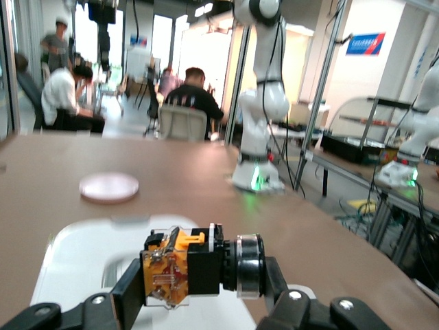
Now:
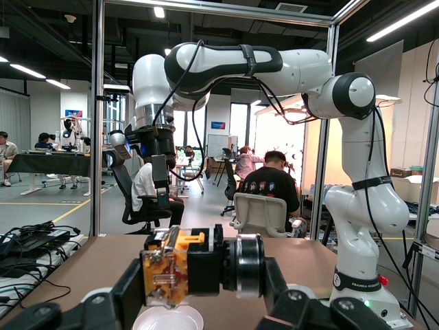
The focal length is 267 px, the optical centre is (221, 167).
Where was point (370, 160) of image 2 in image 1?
[271, 62]
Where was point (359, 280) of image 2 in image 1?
[254, 155]
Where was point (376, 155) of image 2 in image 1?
[276, 59]
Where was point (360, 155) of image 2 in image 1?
[264, 58]
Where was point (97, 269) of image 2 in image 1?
[29, 156]
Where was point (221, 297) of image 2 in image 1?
[151, 173]
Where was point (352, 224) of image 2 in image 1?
[253, 115]
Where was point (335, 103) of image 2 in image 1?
[250, 10]
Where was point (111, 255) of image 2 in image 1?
[40, 147]
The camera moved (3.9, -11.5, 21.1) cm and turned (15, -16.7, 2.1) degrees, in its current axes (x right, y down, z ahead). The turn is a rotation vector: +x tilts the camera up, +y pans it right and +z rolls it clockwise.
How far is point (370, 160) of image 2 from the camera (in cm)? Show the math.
In image 1: (271, 62)
Lens distortion: small
Without the rotation = (271, 62) rotated by (-15, 16.7, -2.1) degrees = (349, 128)
Shift in y = 128 - 160 = -32 px
Pixels from centre = 128 - 167 = -39 px
Depth = (focal length · move down - pixels from centre · move ahead) / shift = (267 · (-11.5) - (-39) · 21.1) / (-32) = (-3070.5 - (-822.9)) / (-32) = -2247.6 / (-32) = 70.2 cm
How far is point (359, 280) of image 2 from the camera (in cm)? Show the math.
In image 1: (254, 155)
Lens distortion: small
Without the rotation = (254, 155) rotated by (-15, 16.7, -2.1) degrees = (342, 225)
Shift in y = 225 - 280 = -55 px
Pixels from centre = 225 - 167 = 58 px
Depth = (focal length · move down - pixels from centre · move ahead) / shift = (267 · (-11.5) - 58 · 21.1) / (-55) = (-3070.5 - 1223.8) / (-55) = -4294.3 / (-55) = 78.1 cm
